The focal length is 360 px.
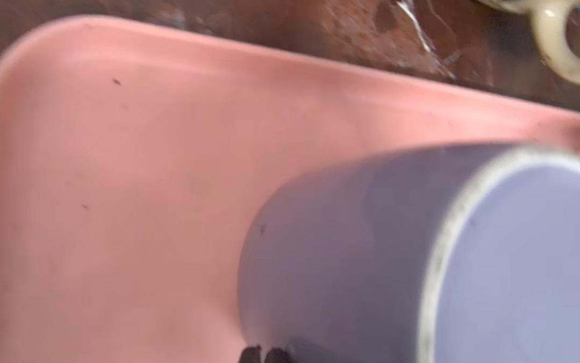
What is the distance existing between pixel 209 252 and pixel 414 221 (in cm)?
8.4

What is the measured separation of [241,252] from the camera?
0.450ft

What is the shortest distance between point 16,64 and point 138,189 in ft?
0.17

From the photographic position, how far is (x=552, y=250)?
0.08 meters

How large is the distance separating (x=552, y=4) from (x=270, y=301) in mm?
176

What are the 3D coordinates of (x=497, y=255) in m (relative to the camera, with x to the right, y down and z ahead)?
(0.040, 0.013, 0.073)

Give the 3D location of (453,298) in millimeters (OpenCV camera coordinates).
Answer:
(28, 19, 66)

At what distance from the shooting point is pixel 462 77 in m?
0.20

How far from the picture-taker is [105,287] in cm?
11.9

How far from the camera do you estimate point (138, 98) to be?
5.04 inches

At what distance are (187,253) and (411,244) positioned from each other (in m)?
0.09

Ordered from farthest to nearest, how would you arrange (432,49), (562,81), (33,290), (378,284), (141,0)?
1. (562,81)
2. (432,49)
3. (141,0)
4. (33,290)
5. (378,284)

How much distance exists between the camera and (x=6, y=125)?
10.7 cm

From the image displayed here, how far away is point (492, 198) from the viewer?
2.80 inches

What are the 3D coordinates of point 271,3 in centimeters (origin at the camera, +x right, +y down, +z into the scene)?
(-0.8, -7.3, 15.6)

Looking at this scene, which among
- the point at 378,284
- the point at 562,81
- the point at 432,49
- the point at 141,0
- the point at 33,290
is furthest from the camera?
the point at 562,81

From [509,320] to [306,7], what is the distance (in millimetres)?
138

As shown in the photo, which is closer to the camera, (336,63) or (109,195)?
(109,195)

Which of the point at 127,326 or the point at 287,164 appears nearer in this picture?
the point at 127,326

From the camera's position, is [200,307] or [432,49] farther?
[432,49]

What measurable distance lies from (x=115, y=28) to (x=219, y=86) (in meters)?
0.04

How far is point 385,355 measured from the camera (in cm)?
6.8

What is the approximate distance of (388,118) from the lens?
0.17 metres
